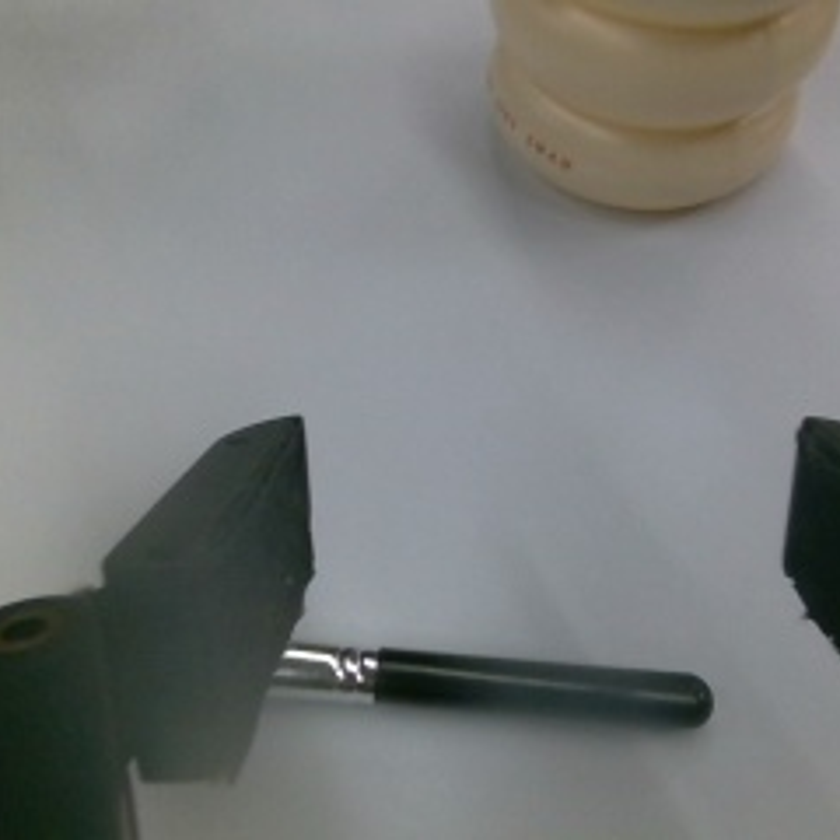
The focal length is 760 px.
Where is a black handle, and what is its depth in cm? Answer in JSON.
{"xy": [659, 698], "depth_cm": 16.3}
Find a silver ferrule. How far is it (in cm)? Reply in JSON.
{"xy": [323, 670], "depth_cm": 16.7}
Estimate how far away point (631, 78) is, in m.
0.201
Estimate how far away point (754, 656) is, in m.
0.177
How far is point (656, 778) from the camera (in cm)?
16.4
